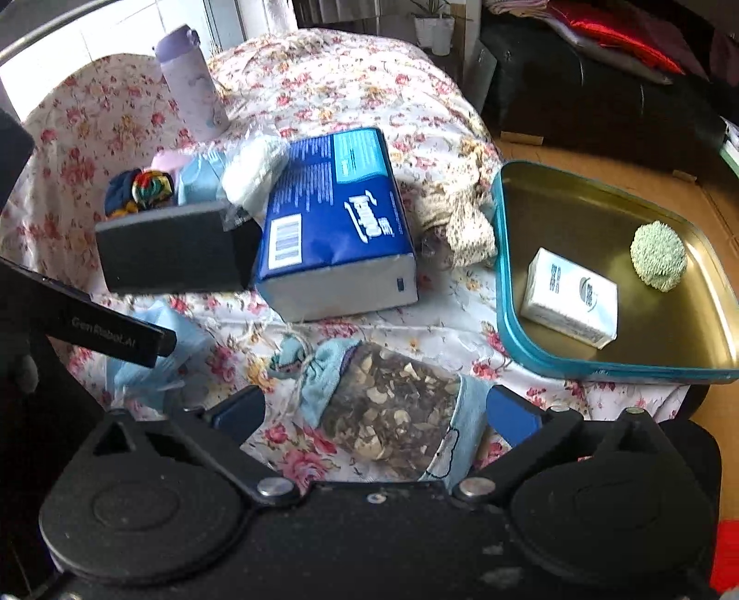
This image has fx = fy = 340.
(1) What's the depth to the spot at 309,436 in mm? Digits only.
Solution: 197
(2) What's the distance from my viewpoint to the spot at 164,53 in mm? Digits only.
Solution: 291
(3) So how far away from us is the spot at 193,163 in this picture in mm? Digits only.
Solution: 255
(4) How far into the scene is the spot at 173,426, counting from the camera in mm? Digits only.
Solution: 73
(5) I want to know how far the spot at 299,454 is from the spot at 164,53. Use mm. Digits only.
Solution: 486
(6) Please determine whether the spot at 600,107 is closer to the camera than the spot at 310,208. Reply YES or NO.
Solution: NO
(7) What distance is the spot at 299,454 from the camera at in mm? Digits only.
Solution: 191
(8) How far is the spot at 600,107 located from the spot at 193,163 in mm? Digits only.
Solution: 1122
